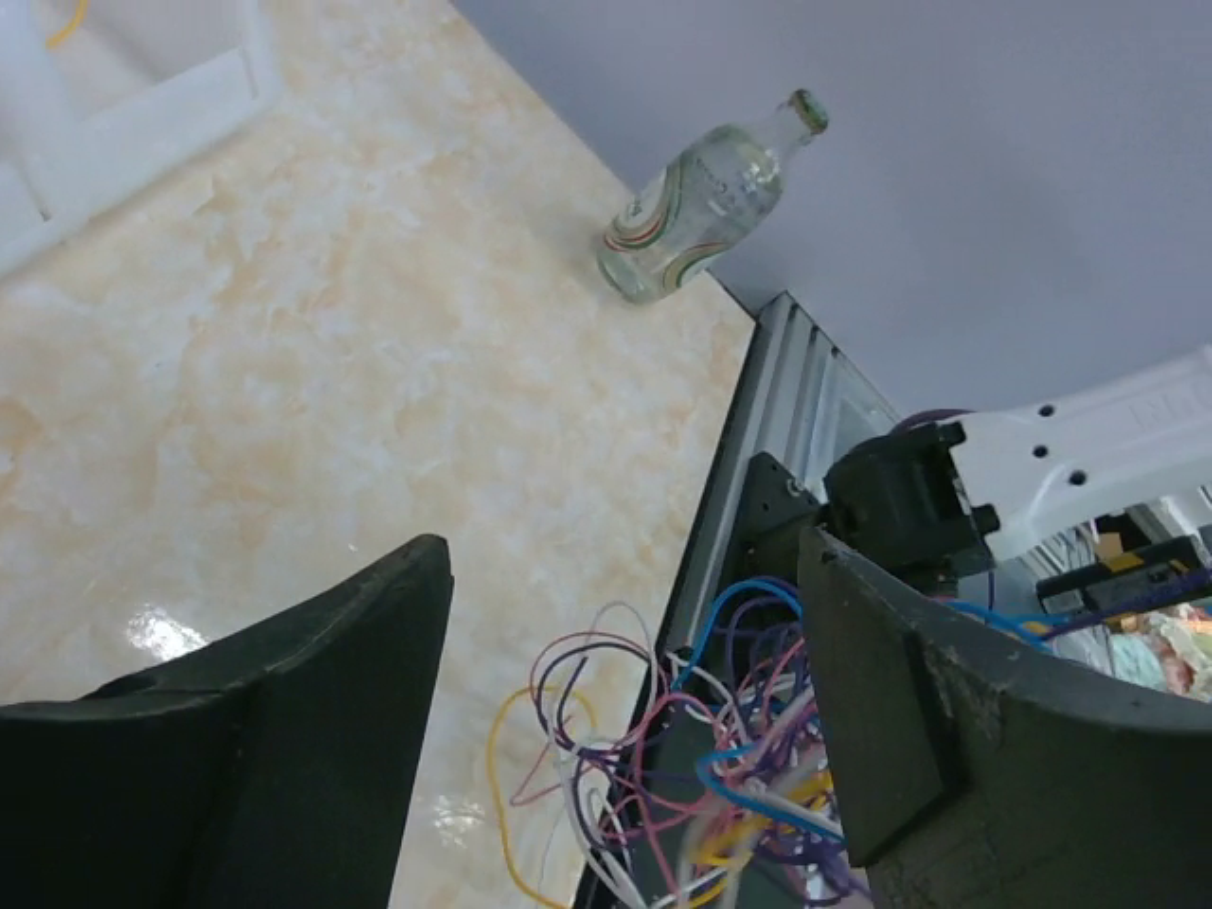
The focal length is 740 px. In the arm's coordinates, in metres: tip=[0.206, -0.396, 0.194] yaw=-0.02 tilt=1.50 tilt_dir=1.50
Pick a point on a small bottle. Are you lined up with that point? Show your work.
Small bottle: pixel (722, 184)
Going straight down, the gripper lands at: (306, 733)
Offset right in the image ≈ 0.131 m
Offset up in the image ≈ 0.319 m
Image right, in the arm's axes = (cos(yaw), sin(yaw)) = (cos(-0.02), sin(-0.02)) = (1.000, -0.020)
Image up, in the arm's axes = (-sin(yaw), cos(yaw)) = (0.020, 1.000)
Move = offset right × image right + offset up × image up = 0.131 × (1.000, -0.020) + 0.319 × (0.020, 1.000) = (0.137, 0.316) m
Goal = tip + move = (0.206, -0.396) + (0.137, 0.316) = (0.343, -0.080) m
Distance to move = √(0.137² + 0.316²) = 0.344 m
Lined up (within 0.02 m)? 0.344 ≥ 0.02, so no
